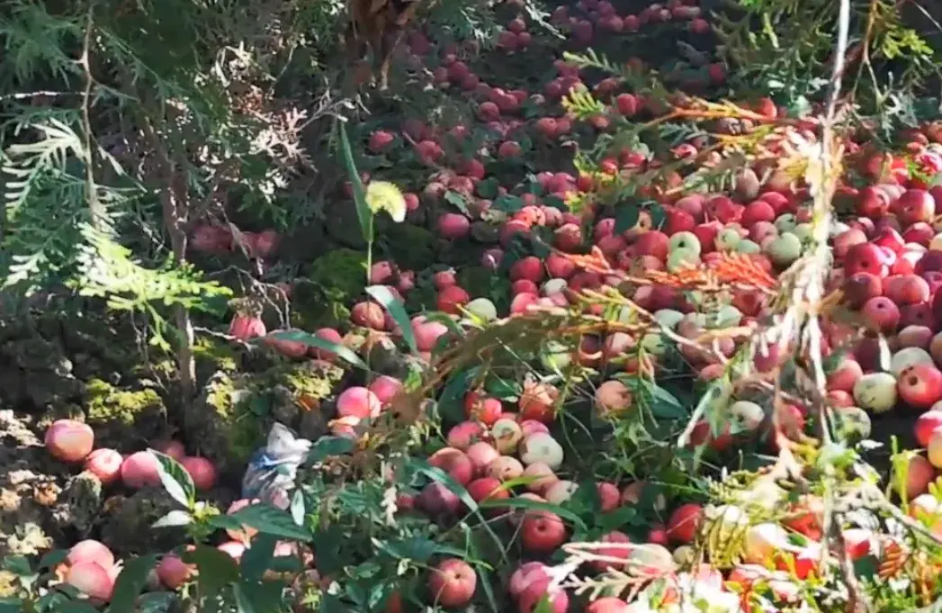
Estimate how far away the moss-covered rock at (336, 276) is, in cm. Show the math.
Opposite edges: (347, 248), (347, 305)
True size ≈ 10.4 cm
Apparent size = 305 − 248 = 57 px
Focal length ≈ 990 px
Distance = focal length × true size ÷ apparent size = 990 × 10.4 ÷ 57 = 180.6 cm
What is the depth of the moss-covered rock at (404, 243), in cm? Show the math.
Opposite edges: (380, 244), (432, 244)
True size ≈ 10.3 cm
Apparent size = 432 − 380 = 52 px
Distance = focal length × true size ÷ apparent size = 990 × 10.3 ÷ 52 = 196.1 cm
